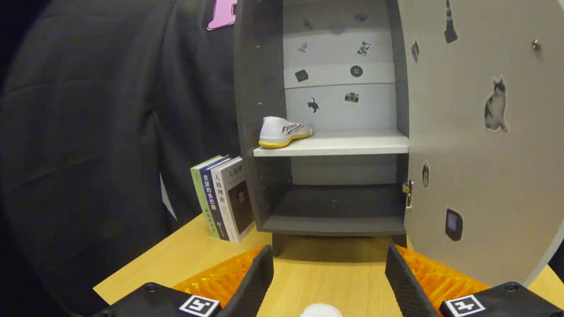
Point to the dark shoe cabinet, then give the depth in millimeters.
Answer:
(329,93), 653 millimeters

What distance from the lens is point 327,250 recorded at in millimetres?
523

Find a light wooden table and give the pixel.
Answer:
(329, 269)

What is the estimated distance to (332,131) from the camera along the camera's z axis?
67.6 centimetres

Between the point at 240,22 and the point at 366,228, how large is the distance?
1.820 feet

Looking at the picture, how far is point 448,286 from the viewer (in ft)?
0.235

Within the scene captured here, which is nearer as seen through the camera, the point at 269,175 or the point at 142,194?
the point at 269,175

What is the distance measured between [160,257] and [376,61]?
89.8 centimetres

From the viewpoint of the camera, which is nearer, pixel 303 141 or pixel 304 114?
pixel 303 141

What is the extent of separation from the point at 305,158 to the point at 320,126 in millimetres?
122

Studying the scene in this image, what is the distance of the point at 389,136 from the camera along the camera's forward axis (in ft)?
1.648

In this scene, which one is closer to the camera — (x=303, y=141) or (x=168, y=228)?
(x=303, y=141)

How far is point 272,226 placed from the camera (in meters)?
0.485

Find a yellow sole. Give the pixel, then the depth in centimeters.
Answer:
(277,145), 46.2 centimeters

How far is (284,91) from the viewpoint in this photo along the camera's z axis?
68.0 centimetres

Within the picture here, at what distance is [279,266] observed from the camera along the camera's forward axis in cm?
49.1

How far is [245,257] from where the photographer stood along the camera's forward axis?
0.132 m

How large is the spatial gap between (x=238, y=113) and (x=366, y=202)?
384mm

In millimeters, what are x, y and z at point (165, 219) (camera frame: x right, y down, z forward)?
(-540, 305, 924)

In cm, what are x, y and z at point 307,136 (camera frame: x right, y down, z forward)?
(6.1, -6.1, 56.4)
